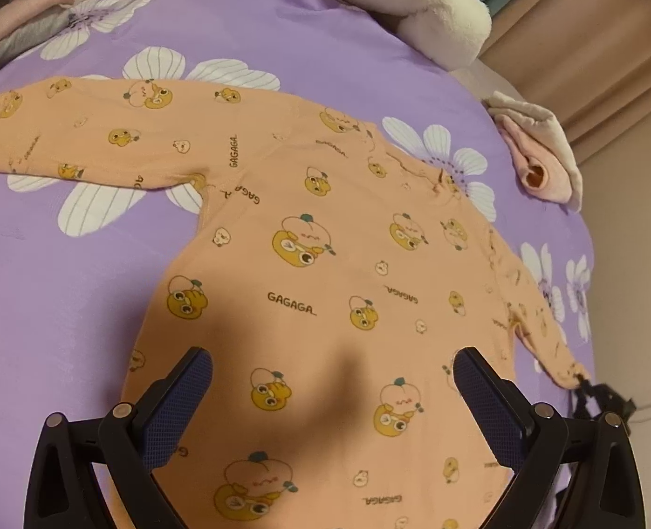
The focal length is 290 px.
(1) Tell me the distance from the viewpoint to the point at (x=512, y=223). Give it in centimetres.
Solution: Approximately 40.1 centimetres.
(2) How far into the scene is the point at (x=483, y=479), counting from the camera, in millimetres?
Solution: It's about 189 millimetres away.
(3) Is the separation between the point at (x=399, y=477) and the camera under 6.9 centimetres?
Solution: no
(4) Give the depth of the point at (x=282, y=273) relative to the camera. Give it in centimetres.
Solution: 18.2 centimetres, roughly.
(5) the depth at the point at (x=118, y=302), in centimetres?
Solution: Its depth is about 12.9 centimetres.
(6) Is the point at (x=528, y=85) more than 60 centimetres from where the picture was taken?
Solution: yes
